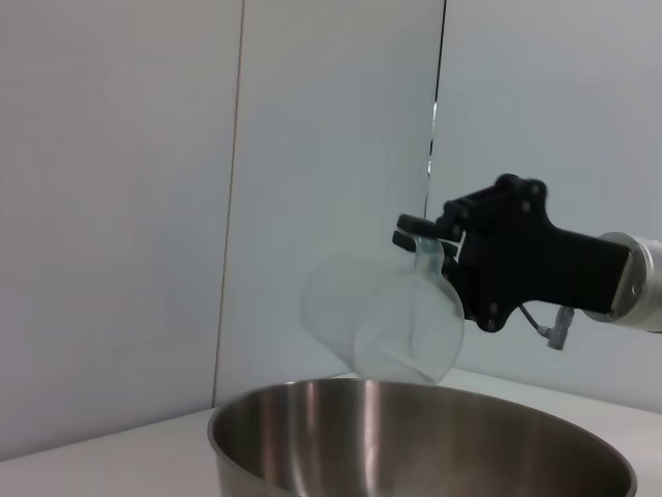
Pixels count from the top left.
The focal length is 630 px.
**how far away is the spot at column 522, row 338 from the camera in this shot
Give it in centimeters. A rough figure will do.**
87 centimeters

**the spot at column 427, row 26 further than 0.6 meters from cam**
Yes

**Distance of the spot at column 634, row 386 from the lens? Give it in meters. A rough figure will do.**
0.79 meters

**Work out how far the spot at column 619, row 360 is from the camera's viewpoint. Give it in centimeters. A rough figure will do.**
80 centimeters

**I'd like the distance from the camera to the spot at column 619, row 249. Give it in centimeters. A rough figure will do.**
41 centimeters

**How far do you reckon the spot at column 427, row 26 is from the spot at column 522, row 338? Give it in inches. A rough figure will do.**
18 inches

